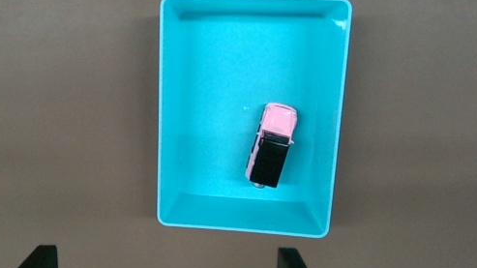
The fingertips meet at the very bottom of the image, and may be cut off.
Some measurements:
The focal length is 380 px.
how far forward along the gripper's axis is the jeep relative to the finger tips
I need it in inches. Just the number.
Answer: 15.1
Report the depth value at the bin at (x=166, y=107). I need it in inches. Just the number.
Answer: 21.3
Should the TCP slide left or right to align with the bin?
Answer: left
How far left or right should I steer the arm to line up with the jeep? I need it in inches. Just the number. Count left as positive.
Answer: -5.0
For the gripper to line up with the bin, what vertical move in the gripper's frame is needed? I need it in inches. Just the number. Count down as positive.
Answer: -1.3
